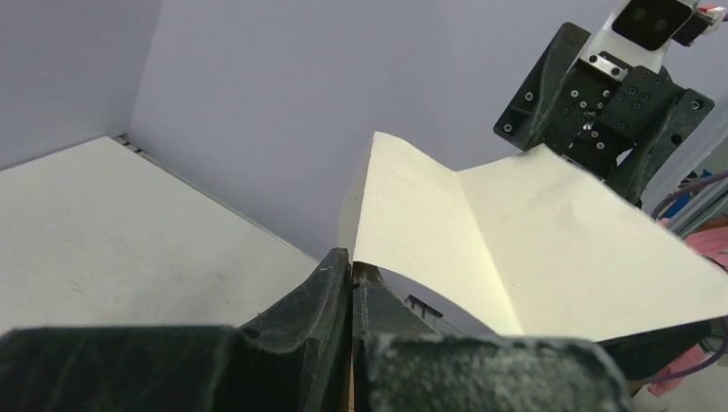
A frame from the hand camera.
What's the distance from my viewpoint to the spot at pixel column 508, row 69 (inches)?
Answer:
approx. 28.5 in
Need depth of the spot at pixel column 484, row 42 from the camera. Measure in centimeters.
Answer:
approx. 71.6 cm
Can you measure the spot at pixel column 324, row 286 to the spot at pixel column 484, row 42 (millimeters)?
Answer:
approx. 718 mm
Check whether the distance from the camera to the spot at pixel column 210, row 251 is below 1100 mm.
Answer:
yep
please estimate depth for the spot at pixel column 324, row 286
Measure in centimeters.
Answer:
approx. 10.5 cm
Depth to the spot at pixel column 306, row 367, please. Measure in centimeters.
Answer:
approx. 5.8 cm
